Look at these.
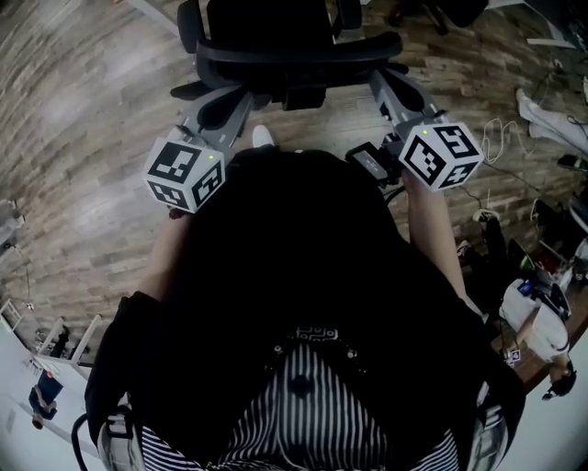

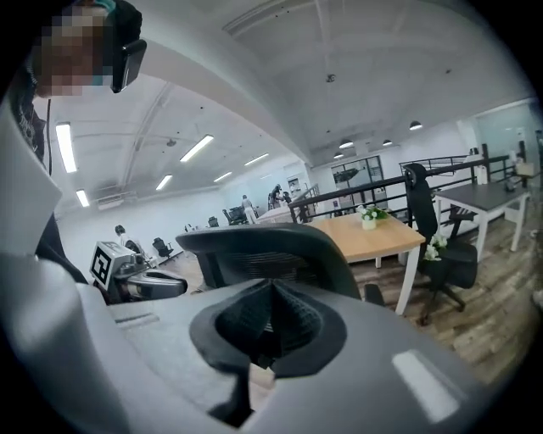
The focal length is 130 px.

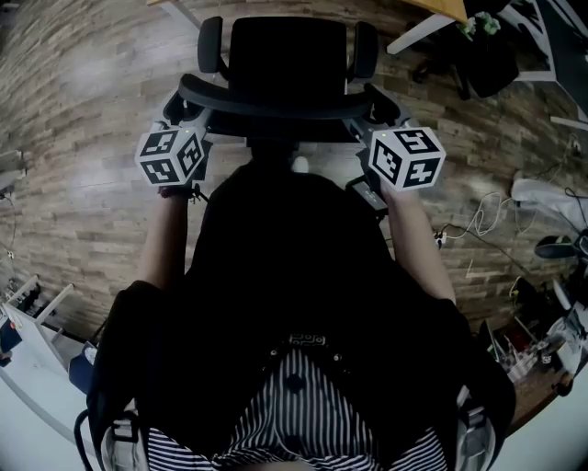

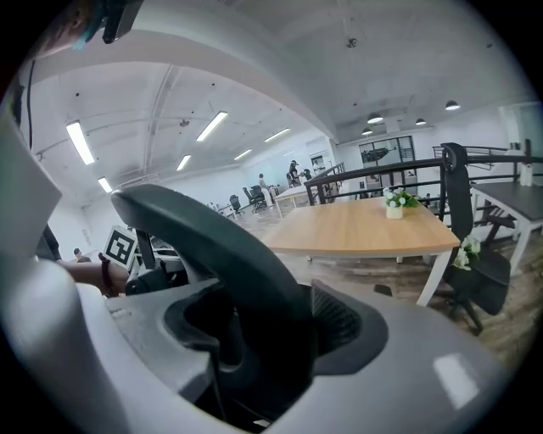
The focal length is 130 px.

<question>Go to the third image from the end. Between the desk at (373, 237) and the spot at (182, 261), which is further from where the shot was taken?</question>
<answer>the spot at (182, 261)</answer>
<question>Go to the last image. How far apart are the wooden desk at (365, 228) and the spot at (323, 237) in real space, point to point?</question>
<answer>about 0.9 ft</answer>
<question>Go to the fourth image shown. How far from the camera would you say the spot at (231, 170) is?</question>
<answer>about 21.8 ft</answer>
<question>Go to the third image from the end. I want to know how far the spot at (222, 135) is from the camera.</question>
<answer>about 12.4 ft</answer>
